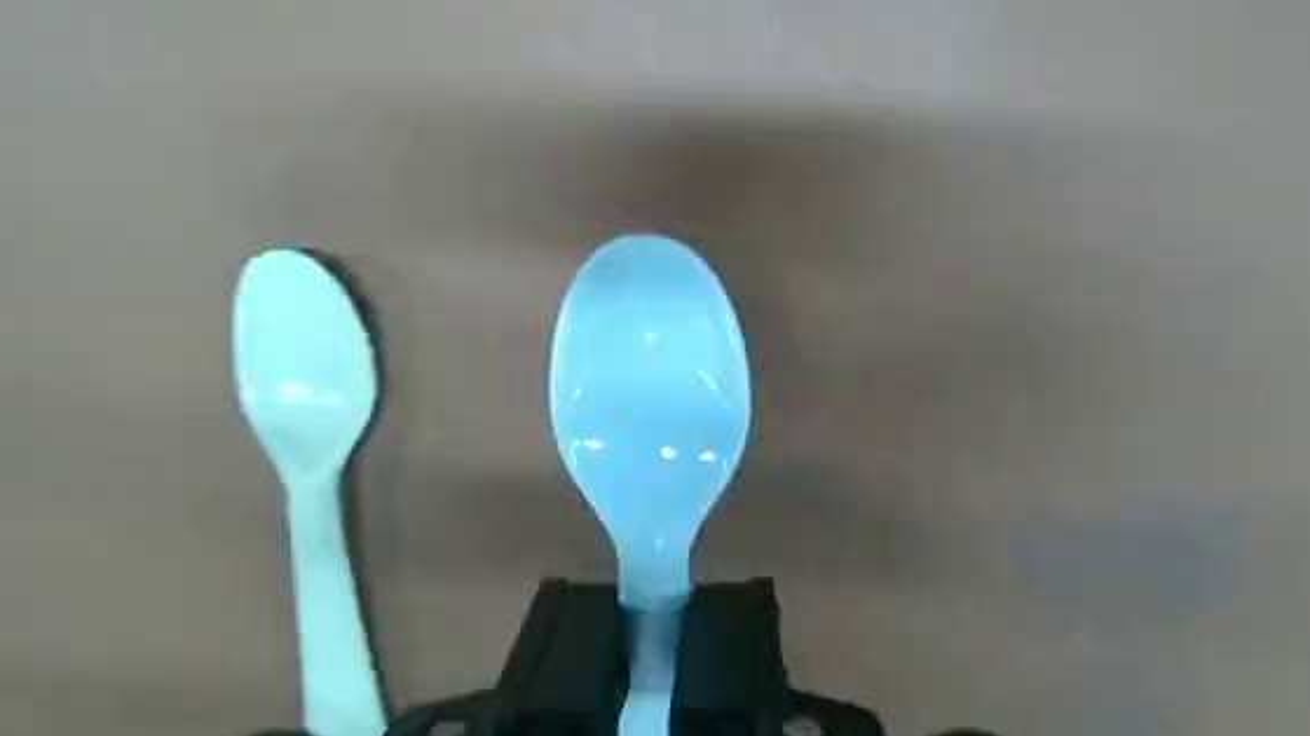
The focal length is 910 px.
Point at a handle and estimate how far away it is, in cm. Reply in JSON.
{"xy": [340, 706], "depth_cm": 23.6}
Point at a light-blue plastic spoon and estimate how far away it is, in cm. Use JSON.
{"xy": [303, 357], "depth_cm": 20.9}
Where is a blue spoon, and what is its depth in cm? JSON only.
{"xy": [652, 378], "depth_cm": 14.5}
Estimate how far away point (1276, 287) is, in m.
0.20
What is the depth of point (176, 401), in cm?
21.8
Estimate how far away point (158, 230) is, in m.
0.21
